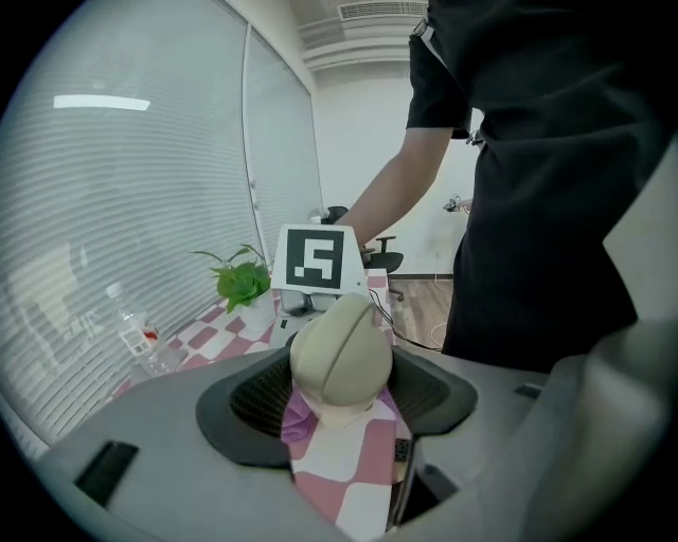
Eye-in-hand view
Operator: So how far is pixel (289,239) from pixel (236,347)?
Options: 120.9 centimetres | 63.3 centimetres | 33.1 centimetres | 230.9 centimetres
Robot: 33.1 centimetres
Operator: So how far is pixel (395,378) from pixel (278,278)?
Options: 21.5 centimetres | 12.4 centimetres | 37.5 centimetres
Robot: 12.4 centimetres
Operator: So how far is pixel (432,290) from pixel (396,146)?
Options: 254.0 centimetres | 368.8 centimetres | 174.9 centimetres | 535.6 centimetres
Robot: 174.9 centimetres
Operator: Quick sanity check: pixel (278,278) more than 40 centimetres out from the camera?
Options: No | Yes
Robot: No
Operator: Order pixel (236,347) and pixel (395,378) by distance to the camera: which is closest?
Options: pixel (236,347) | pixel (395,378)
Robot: pixel (395,378)
